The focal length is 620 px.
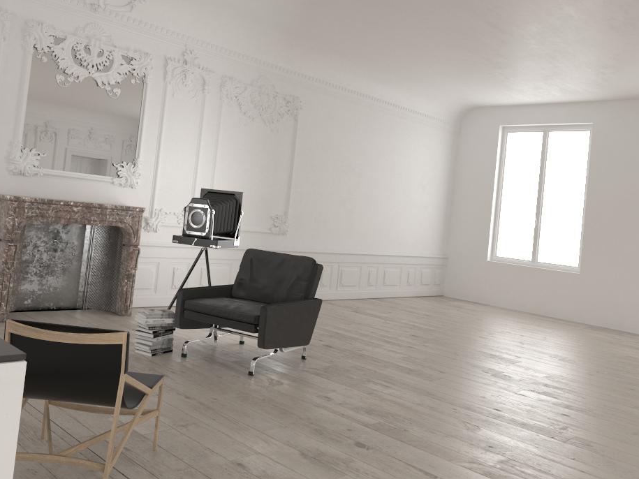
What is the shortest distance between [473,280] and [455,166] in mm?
2310

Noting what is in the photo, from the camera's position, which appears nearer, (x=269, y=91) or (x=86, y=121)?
(x=86, y=121)

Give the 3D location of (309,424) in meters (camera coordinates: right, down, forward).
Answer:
(-0.07, 1.20, 4.14)

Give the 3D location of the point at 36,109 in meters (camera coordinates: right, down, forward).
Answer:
(-3.04, -1.40, 6.48)

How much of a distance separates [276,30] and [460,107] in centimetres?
510

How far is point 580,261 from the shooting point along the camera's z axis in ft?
35.8

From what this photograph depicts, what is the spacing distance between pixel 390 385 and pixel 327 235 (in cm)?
483

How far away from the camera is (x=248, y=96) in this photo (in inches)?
335

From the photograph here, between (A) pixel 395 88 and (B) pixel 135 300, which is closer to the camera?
(B) pixel 135 300

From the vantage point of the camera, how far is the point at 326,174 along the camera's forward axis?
9.83 metres

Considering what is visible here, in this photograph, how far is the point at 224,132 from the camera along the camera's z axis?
8.29 metres

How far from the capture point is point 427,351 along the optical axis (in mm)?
6916

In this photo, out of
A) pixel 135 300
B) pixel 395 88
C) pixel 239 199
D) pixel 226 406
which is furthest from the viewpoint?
pixel 395 88

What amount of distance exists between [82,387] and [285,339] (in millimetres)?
2659

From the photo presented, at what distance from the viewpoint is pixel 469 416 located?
4719 mm

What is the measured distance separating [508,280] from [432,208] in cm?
194

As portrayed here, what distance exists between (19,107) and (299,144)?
163 inches

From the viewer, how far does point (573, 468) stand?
12.8 feet

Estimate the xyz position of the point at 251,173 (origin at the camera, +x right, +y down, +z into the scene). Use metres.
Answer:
(-0.97, -0.94, 8.71)

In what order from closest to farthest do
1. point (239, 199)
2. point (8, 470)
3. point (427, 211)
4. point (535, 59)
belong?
point (8, 470) → point (239, 199) → point (535, 59) → point (427, 211)

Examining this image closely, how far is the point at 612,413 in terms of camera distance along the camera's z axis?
206 inches

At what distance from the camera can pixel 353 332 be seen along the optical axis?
24.8 feet
